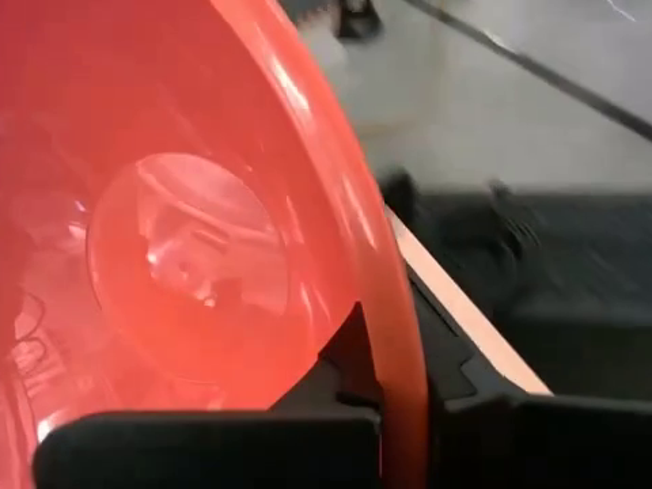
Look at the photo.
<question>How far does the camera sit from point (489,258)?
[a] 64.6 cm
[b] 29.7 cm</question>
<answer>a</answer>
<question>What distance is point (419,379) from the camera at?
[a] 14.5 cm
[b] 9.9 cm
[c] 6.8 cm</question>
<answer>c</answer>
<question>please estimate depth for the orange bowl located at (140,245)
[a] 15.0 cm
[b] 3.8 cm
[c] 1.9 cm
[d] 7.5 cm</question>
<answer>a</answer>
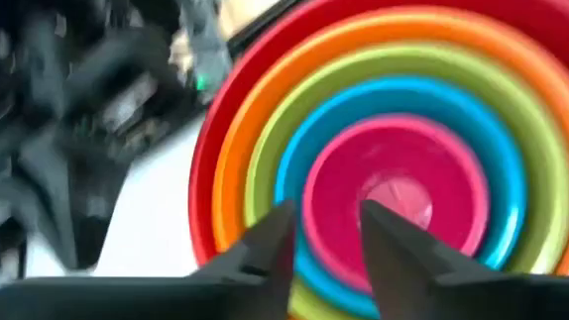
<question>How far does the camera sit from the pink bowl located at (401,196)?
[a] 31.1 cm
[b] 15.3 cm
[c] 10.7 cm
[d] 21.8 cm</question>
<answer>d</answer>
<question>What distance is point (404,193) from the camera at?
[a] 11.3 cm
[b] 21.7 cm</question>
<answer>b</answer>
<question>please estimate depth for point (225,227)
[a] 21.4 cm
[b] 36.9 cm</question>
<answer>a</answer>
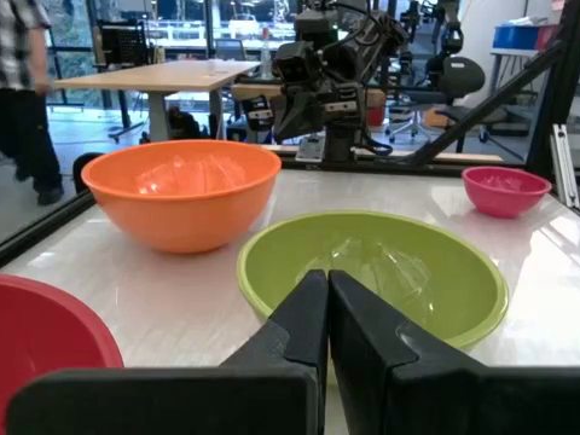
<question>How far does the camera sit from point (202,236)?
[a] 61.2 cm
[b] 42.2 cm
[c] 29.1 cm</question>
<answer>b</answer>
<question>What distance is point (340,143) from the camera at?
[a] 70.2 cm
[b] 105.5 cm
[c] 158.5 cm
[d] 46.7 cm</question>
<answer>a</answer>
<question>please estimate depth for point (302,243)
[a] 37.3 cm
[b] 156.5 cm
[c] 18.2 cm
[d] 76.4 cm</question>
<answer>a</answer>
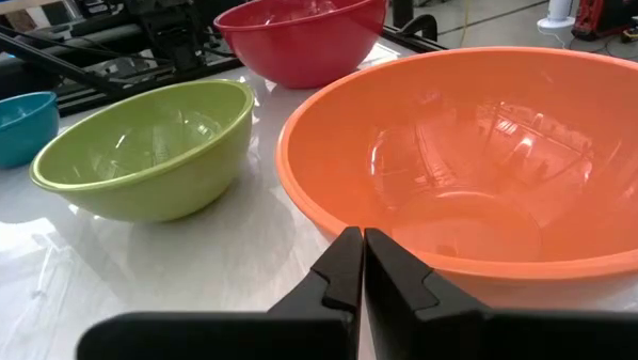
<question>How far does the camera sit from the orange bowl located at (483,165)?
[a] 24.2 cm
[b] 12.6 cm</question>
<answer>a</answer>
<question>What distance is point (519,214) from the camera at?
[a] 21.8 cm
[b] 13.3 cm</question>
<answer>a</answer>
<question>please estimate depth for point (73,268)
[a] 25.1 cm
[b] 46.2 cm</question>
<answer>a</answer>
